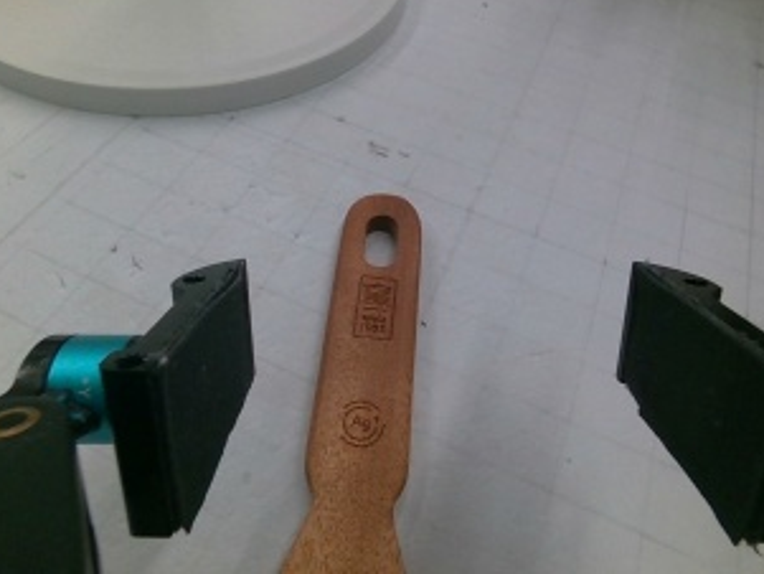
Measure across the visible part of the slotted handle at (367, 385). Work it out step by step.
Physical span ≈ 2.4 cm
Edge pixels: (318, 383), (410, 388)
Apparent span = sqrt((410 - 318)^2 + (388 - 383)^2) = 92 px
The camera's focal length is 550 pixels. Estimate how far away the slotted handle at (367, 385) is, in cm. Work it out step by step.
Distance = focal length * physical span / apparent span = 550 * 2.4 / 92 = 14.3 cm
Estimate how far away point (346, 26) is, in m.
0.226
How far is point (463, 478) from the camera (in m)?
0.141
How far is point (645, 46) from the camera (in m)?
0.259
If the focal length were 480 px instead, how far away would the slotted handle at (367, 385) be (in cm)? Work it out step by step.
Distance = focal length * physical span / apparent span = 480 * 2.4 / 92 = 12.5 cm
